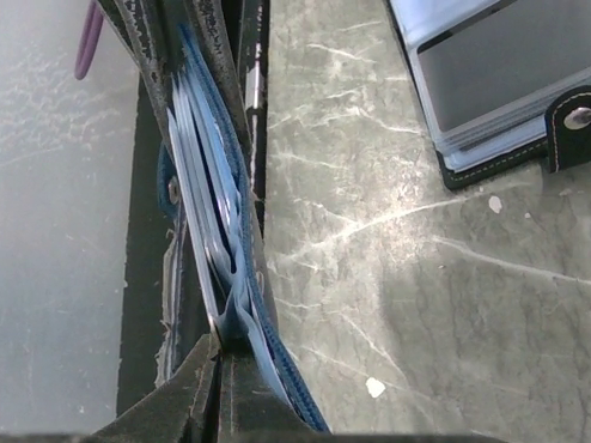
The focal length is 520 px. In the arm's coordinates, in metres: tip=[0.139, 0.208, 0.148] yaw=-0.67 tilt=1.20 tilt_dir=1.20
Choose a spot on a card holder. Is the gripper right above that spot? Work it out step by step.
Card holder: pixel (573, 144)
Where the gripper would land: (403, 372)
Offset right in the picture ≈ 0.086 m
Offset up in the picture ≈ 0.086 m
Picture right, in the arm's axes = (cos(yaw), sin(yaw)) = (cos(-0.67), sin(-0.67)) = (0.784, -0.621)
Picture up, in the arm's axes = (-sin(yaw), cos(yaw)) = (0.621, 0.784)
Move = offset right × picture right + offset up × picture up = 0.086 × (0.784, -0.621) + 0.086 × (0.621, 0.784) = (0.121, 0.014) m
Target = tip + move = (0.139, 0.208) + (0.121, 0.014) = (0.260, 0.222) m
Distance to move = √(0.121² + 0.014²) = 0.122 m
Lined up (within 0.02 m)? 0.122 ≥ 0.02, so no
